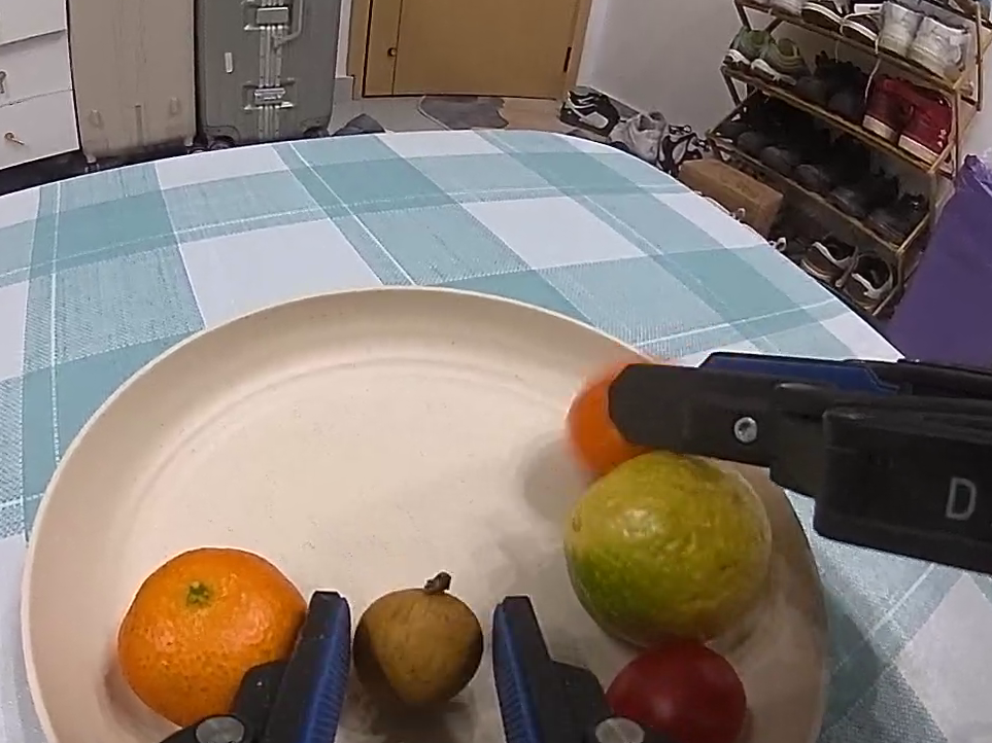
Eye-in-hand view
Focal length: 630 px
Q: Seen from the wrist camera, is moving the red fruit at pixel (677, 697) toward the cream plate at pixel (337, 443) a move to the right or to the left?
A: left
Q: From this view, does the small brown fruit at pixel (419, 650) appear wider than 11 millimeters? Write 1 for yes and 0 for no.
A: 1
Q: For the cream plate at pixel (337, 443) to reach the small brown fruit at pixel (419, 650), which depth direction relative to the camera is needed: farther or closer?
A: closer
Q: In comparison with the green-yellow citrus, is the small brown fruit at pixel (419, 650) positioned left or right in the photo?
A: left
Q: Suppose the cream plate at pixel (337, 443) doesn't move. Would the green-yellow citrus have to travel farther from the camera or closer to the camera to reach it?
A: farther
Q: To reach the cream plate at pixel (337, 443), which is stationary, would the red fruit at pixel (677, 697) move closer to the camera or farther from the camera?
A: farther
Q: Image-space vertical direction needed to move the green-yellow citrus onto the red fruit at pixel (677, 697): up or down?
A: down
